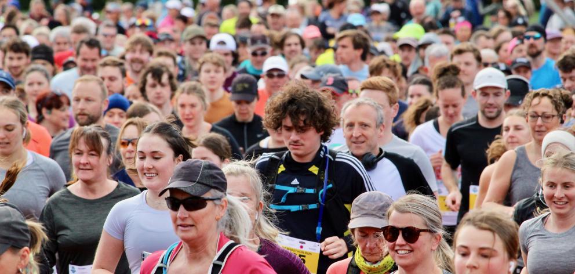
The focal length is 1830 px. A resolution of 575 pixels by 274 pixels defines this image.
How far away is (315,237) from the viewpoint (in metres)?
10.8

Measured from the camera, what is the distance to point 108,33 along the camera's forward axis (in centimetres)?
3164

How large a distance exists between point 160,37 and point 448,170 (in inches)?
652

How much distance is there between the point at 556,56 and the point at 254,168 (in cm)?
1518

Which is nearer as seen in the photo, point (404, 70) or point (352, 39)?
point (352, 39)

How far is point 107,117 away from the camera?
57.5 ft

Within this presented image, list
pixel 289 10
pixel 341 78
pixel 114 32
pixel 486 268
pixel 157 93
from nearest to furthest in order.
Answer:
pixel 486 268 → pixel 341 78 → pixel 157 93 → pixel 114 32 → pixel 289 10

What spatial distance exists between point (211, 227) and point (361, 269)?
1.84m

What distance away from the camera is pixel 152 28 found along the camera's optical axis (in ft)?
113

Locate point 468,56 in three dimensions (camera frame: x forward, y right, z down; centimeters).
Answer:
(2212, 219, -98)

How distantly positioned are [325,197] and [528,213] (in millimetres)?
1609

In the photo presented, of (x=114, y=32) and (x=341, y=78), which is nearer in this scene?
(x=341, y=78)

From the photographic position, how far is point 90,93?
16.1 m

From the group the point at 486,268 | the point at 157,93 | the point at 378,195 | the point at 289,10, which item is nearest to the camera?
the point at 486,268

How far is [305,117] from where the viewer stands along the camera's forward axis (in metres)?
10.9

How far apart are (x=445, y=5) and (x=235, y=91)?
23.1 meters

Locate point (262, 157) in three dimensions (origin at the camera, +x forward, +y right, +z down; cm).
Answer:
(1120, -15, 13)

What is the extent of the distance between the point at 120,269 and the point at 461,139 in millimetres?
5273

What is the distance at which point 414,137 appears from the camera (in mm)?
16875

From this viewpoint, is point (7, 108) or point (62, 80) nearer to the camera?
point (7, 108)

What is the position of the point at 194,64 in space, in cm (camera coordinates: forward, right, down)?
(2783, -142, -110)

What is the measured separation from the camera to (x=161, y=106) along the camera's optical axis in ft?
64.5

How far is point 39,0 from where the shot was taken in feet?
143
